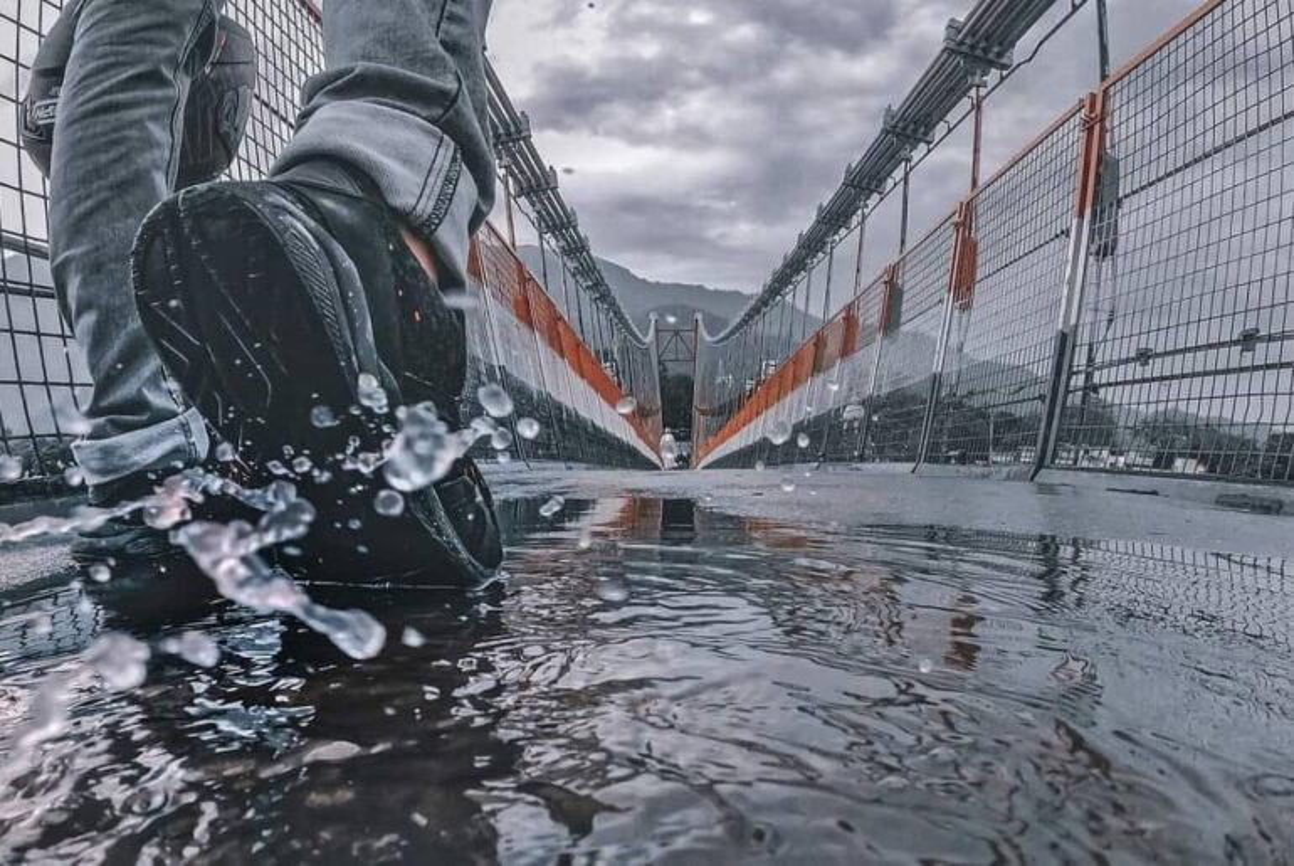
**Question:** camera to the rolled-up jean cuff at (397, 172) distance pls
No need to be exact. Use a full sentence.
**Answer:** The distance from the camera to the rolled-up jean cuff at (397, 172) is 77 cm.

